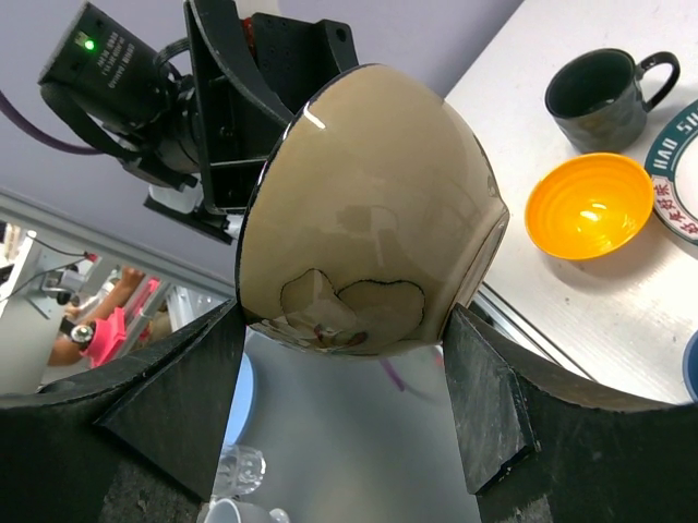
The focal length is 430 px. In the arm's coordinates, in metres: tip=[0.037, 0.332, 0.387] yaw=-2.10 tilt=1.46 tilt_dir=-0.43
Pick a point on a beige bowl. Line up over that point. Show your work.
Beige bowl: pixel (374, 226)
Spot straight below the gripper: (342, 312)
Offset right in the image ≈ 0.034 m
Offset up in the image ≈ 0.009 m
Image right, in the arm's axes = (cos(yaw), sin(yaw)) = (cos(-2.10), sin(-2.10)) = (-0.505, -0.863)
Image up, in the arm's axes = (-sin(yaw), cos(yaw)) = (0.863, -0.505)
Move = offset right × image right + offset up × image up = 0.034 × (-0.505, -0.863) + 0.009 × (0.863, -0.505) = (-0.009, -0.034) m
Target = tip + move = (0.037, 0.332) + (-0.009, -0.034) = (0.028, 0.298) m
Distance to move = √((-0.009)² + (-0.034)²) = 0.035 m
Lined up before moving (within 0.02 m)? 0.035 ≥ 0.02, so no
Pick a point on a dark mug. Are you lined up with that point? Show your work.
Dark mug: pixel (590, 124)
Spot straight below the gripper: (342, 312)
Offset right in the image ≈ 0.069 m
Offset up in the image ≈ 0.304 m
Image right, in the arm's axes = (cos(yaw), sin(yaw)) = (cos(-2.10), sin(-2.10)) = (-0.505, -0.863)
Image up, in the arm's axes = (-sin(yaw), cos(yaw)) = (0.863, -0.505)
Move = offset right × image right + offset up × image up = 0.069 × (-0.505, -0.863) + 0.304 × (0.863, -0.505) = (0.228, -0.213) m
Target = tip + move = (0.037, 0.332) + (0.228, -0.213) = (0.265, 0.119) m
Distance to move = √(0.228² + (-0.213)²) = 0.312 m
Lined up (within 0.02 m)? 0.312 ≥ 0.02, so no
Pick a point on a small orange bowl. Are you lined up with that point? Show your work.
Small orange bowl: pixel (592, 204)
Spot straight below the gripper: (342, 312)
Offset right in the image ≈ 0.039 m
Offset up in the image ≈ 0.243 m
Image right, in the arm's axes = (cos(yaw), sin(yaw)) = (cos(-2.10), sin(-2.10)) = (-0.505, -0.863)
Image up, in the arm's axes = (-sin(yaw), cos(yaw)) = (0.863, -0.505)
Move = offset right × image right + offset up × image up = 0.039 × (-0.505, -0.863) + 0.243 × (0.863, -0.505) = (0.190, -0.156) m
Target = tip + move = (0.037, 0.332) + (0.190, -0.156) = (0.227, 0.176) m
Distance to move = √(0.190² + (-0.156)²) = 0.246 m
Lined up (within 0.02 m)? 0.246 ≥ 0.02, so no
